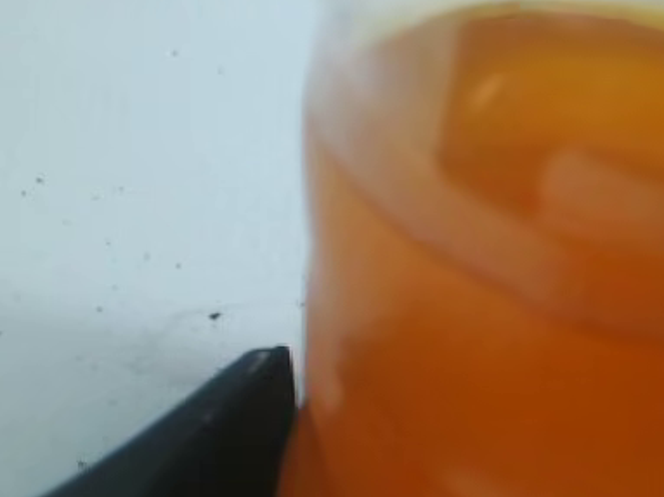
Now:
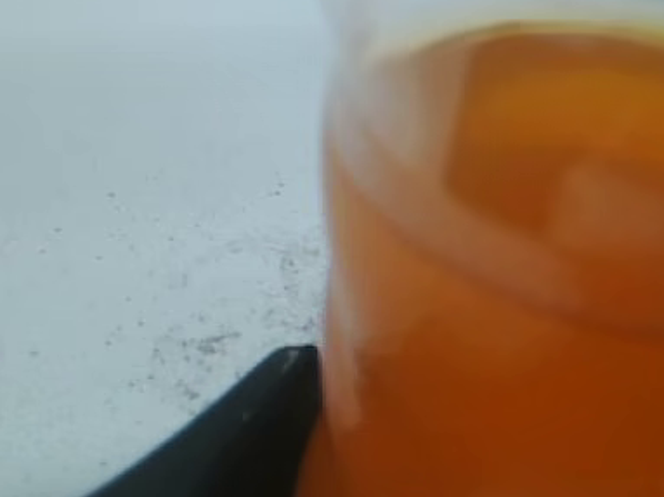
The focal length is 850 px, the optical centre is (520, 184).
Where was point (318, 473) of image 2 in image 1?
on the gripper
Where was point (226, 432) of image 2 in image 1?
on the gripper
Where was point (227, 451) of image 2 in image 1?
on the gripper
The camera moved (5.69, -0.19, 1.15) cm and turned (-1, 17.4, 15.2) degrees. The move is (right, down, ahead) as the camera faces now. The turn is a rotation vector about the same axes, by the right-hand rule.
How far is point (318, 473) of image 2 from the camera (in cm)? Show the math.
Match in image 1: it moves with the camera, so can't triangulate
Estimated depth ≈ 11.2 cm
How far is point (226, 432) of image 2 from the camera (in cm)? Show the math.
Match in image 1: it moves with the camera, so can't triangulate
Estimated depth ≈ 9.2 cm
